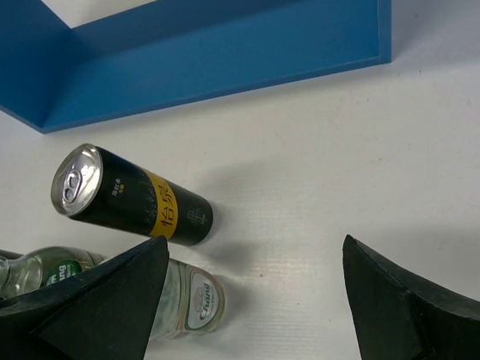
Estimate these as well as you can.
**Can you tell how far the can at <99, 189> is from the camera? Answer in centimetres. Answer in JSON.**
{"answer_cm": 23.4}

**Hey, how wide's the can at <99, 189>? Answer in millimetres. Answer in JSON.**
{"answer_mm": 52}

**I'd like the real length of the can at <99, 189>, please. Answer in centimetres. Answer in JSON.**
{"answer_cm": 14.6}

